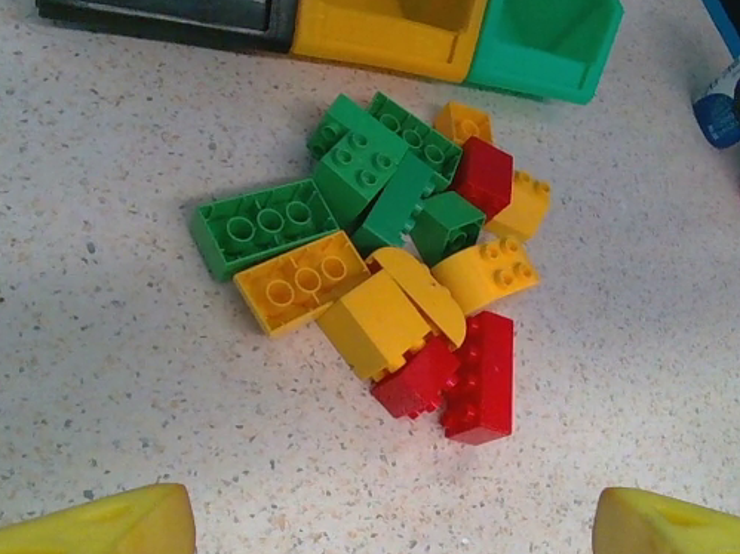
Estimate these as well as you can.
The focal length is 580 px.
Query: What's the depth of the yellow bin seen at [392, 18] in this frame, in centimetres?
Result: From the lens, the yellow bin seen at [392, 18] is about 34.4 centimeters away.
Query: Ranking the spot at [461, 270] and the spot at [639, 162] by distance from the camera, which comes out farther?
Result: Of the pair the spot at [461, 270] and the spot at [639, 162], the one farther out is the spot at [639, 162].
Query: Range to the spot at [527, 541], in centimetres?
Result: Relative to the camera, the spot at [527, 541] sits at a depth of 29.1 centimeters.
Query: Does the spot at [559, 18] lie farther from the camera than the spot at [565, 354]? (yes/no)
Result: yes
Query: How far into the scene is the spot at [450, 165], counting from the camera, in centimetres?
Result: The z-distance from the camera to the spot at [450, 165] is 35.6 centimeters.
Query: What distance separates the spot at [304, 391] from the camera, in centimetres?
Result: The distance between the lens and the spot at [304, 391] is 27.3 centimeters.
